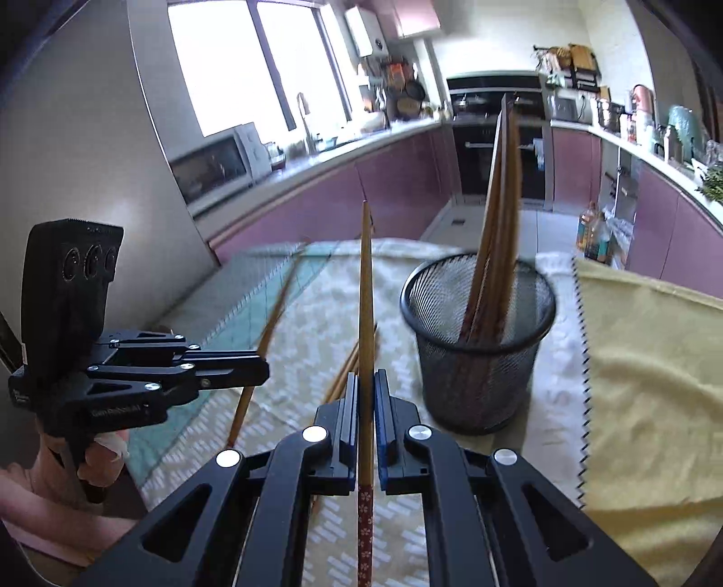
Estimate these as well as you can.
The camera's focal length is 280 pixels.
Could you estimate how much farther the surface at (x=433, y=383) is from the camera than the surface at (x=353, y=454)?
Answer:
0.09 metres
Could you estimate how much farther the surface at (x=453, y=165) is from the camera than the surface at (x=415, y=225)?
Answer:
0.33 metres
Could you estimate how much farther the surface at (x=539, y=153) is from the camera than the surface at (x=321, y=232)?
Answer:
0.60 metres
I'd like the distance from the camera to the surface at (x=391, y=89).
Answer:
1.99 metres
